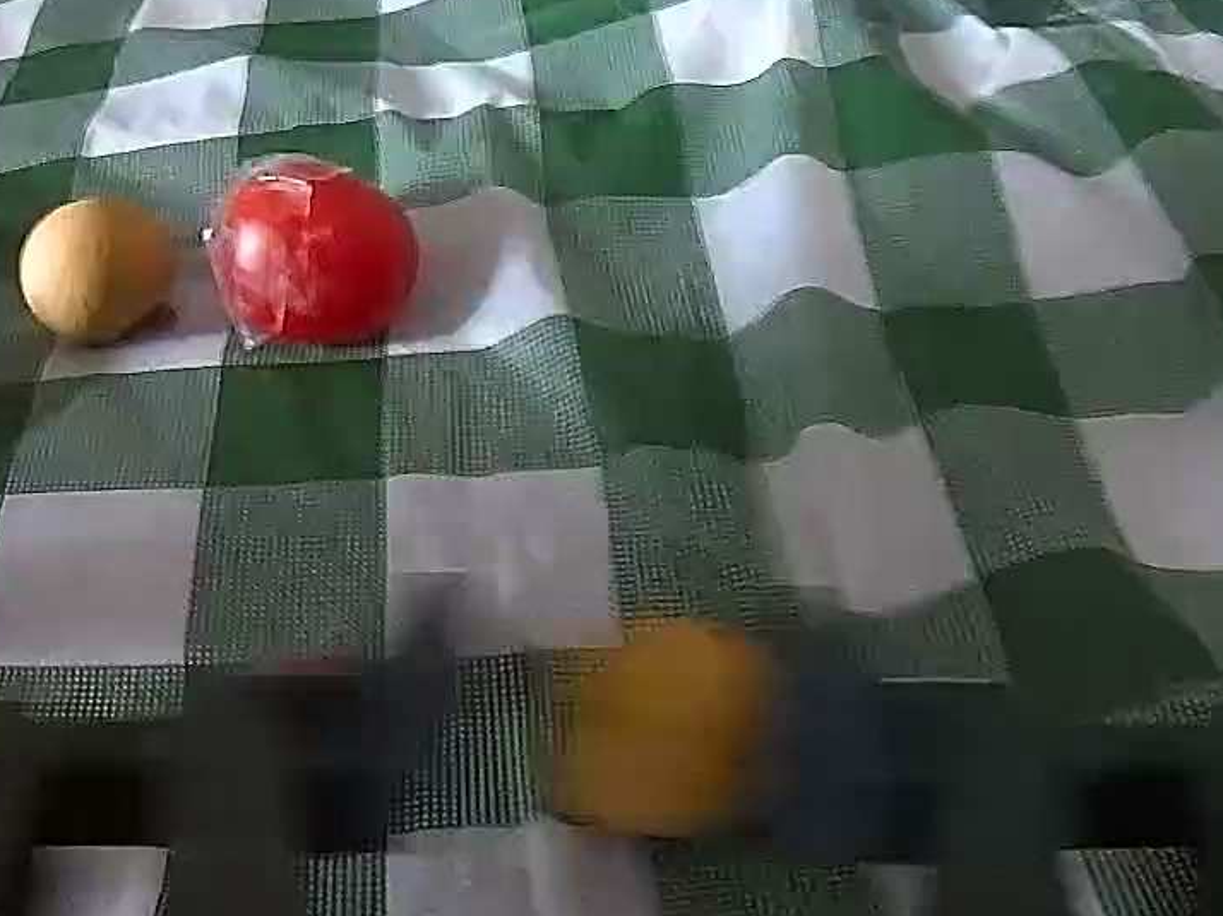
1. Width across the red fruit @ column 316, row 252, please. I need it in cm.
3.4 cm.
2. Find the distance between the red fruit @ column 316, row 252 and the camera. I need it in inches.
7.7 in.
